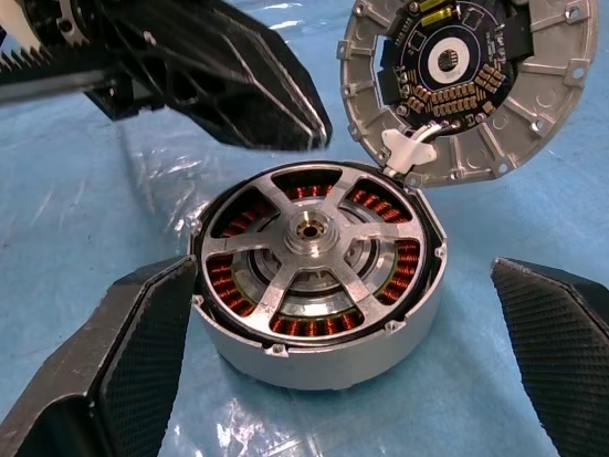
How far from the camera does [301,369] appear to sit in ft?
0.428

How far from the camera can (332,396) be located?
14.8 cm

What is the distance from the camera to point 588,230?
192 millimetres

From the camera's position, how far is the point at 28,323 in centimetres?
17.8

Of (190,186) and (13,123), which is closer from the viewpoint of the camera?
(190,186)

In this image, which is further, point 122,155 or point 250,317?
point 122,155

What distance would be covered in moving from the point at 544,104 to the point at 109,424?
13.2 cm

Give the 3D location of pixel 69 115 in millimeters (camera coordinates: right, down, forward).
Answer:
(-168, -80, 303)

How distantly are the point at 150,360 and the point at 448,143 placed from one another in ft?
0.383

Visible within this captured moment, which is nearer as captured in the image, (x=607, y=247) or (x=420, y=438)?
(x=420, y=438)

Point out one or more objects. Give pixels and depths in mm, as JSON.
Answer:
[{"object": "housing", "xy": [315, 279], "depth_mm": 144}, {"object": "lid", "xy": [469, 62], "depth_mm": 141}]

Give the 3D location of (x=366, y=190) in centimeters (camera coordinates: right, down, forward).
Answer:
(2.4, -1.5, 17.1)

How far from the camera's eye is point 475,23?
13.6 cm

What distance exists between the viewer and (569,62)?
0.118 m

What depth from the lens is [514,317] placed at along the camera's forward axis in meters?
0.095

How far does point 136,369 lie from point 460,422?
112 millimetres

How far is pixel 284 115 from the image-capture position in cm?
9.5

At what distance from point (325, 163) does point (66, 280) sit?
0.420ft
